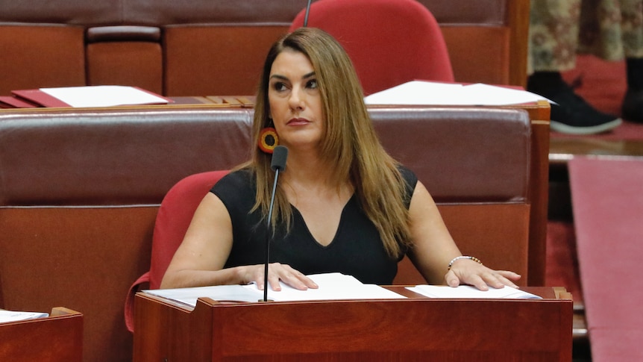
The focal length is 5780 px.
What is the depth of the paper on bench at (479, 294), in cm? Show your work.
Edges: (411, 291), (530, 293)
Physical size parallel to the image plane ≈ 20.9 cm
Apparent size = √((530 − 411)² + (293 − 291)²) = 119 px
Distance from the camera = focal length × physical size ÷ apparent size = 5780 × 20.9 ÷ 119 = 1015.1 cm
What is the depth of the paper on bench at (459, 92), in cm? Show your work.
Edges: (363, 99), (551, 100)
Physical size parallel to the image plane ≈ 36.2 cm
Apparent size = √((551 − 363)² + (100 − 99)²) = 188 px
Distance from the camera = focal length × physical size ÷ apparent size = 5780 × 36.2 ÷ 188 = 1113.0 cm
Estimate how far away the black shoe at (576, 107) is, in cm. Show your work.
Edges: (530, 75), (605, 132)
Physical size parallel to the image plane ≈ 20.4 cm
Apparent size = √((605 − 530)² + (132 − 75)²) = 94 px
Distance from the camera = focal length × physical size ÷ apparent size = 5780 × 20.4 ÷ 94 = 1254.4 cm
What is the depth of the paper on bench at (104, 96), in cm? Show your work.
Edges: (38, 90), (168, 102)
Physical size parallel to the image plane ≈ 25.0 cm
Apparent size = √((168 − 38)² + (102 − 90)²) = 131 px
Distance from the camera = focal length × physical size ÷ apparent size = 5780 × 25.0 ÷ 131 = 1103.1 cm
